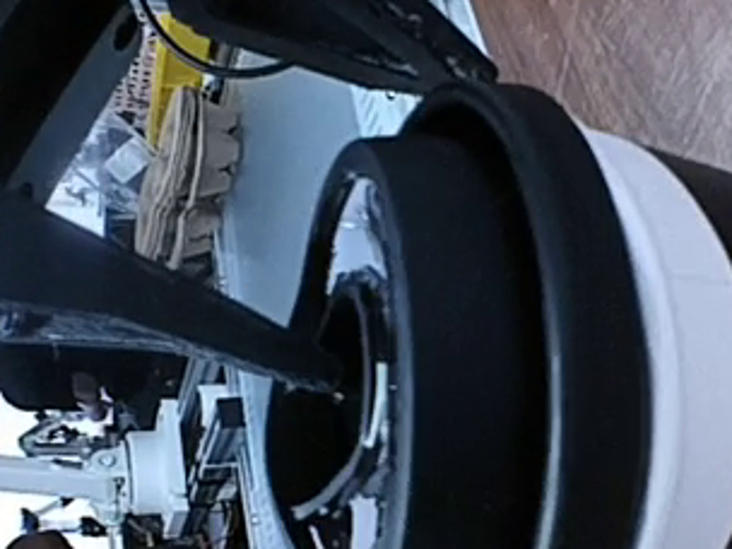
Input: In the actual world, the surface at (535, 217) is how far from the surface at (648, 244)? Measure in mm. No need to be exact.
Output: 13 mm.
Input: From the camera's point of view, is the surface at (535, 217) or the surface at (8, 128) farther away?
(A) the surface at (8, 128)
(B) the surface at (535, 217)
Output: A
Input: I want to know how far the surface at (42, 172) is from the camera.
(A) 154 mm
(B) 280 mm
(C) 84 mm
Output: A
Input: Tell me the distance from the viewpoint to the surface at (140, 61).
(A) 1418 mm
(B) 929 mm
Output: B
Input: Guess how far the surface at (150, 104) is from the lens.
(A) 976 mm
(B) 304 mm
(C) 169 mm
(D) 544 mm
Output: A
